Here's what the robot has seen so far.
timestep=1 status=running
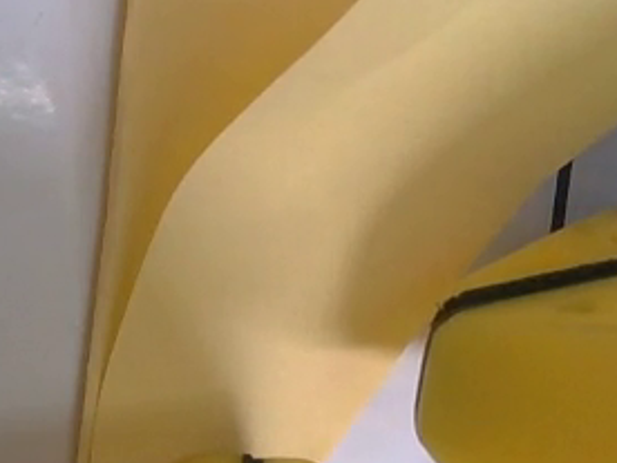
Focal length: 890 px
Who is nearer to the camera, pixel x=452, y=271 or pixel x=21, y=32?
pixel x=21, y=32

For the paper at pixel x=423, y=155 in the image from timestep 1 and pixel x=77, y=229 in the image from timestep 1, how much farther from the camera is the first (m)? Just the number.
0.031

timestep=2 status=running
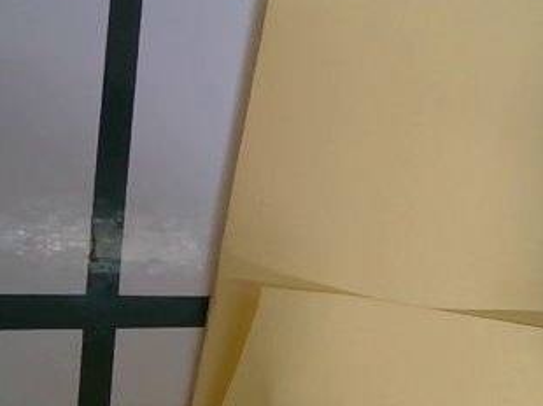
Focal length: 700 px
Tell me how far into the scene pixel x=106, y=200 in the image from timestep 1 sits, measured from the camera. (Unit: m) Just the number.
0.078

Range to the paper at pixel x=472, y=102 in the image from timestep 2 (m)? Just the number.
0.113

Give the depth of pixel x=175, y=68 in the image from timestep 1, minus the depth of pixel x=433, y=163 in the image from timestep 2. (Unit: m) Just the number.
-0.029

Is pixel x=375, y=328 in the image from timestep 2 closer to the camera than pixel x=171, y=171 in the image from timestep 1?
no

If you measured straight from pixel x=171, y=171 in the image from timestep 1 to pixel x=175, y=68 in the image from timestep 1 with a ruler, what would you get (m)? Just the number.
0.010

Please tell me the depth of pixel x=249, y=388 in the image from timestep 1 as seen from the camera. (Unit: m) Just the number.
0.095

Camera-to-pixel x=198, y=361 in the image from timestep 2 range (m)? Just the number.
0.089

